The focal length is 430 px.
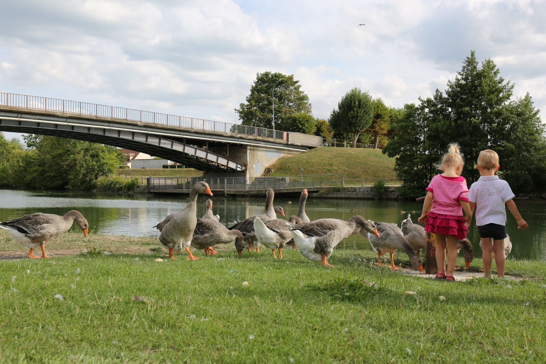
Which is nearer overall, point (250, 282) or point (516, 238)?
point (250, 282)

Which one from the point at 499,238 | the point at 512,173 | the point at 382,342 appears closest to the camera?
the point at 382,342

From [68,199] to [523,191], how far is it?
54097 millimetres

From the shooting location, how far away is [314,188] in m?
56.7

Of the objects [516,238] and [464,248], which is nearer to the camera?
[464,248]

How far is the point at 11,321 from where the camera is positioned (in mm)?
4535

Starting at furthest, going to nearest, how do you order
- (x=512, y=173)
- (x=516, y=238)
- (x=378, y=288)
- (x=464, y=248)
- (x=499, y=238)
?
(x=512, y=173) → (x=516, y=238) → (x=464, y=248) → (x=499, y=238) → (x=378, y=288)

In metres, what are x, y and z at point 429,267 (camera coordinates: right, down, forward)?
(3.64, 1.99, 9.94)

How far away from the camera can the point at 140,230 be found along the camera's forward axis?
24891 millimetres

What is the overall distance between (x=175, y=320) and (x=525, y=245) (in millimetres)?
20527

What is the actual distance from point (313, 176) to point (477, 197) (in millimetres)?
56965

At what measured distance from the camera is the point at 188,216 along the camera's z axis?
10.4 meters

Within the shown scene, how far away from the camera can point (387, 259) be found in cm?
1262

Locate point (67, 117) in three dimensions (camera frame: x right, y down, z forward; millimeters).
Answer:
(-20567, -6486, 42750)

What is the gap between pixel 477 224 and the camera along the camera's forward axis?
857 cm

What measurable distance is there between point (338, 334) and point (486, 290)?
362 cm

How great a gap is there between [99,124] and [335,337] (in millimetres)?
46113

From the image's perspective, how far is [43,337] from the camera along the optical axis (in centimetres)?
417

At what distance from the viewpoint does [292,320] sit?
4.94m

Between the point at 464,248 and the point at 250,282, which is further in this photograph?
the point at 464,248

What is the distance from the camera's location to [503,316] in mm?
5230

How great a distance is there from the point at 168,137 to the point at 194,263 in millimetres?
48113

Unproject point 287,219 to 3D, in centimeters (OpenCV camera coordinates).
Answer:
(99, 265, 2994)
